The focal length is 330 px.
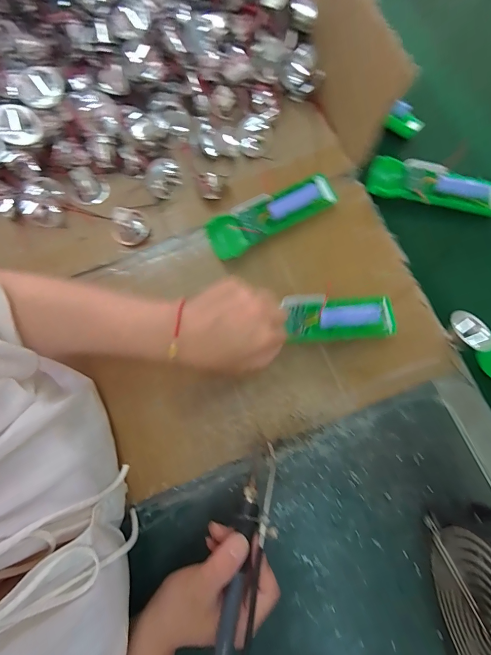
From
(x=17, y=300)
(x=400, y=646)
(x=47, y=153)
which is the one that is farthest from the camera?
(x=47, y=153)

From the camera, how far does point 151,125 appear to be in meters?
0.39

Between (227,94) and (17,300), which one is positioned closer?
(17,300)

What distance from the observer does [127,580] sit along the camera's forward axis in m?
0.27

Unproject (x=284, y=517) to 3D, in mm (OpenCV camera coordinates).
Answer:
(39, 196, 334)

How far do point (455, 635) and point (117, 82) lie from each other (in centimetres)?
64.7

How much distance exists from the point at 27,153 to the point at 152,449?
36.0 cm

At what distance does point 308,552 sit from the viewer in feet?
1.07

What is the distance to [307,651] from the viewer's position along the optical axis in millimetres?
297

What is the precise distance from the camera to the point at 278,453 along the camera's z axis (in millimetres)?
350

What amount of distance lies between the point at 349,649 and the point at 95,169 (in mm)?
577

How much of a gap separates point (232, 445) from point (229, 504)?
0.190 feet

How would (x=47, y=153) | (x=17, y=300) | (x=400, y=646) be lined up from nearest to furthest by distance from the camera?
(x=17, y=300) → (x=400, y=646) → (x=47, y=153)

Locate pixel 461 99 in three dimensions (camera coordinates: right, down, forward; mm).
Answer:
(408, -433, 673)

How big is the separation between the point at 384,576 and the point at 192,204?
0.45 metres

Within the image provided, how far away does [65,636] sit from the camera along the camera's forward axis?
0.20 m

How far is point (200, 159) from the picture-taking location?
427mm

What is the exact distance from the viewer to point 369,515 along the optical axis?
332mm

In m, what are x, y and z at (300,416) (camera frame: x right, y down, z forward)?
(0.059, 0.097, 0.357)

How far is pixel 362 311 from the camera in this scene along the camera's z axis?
375mm

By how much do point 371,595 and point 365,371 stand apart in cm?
21.7

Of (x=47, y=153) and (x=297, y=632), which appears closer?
(x=297, y=632)
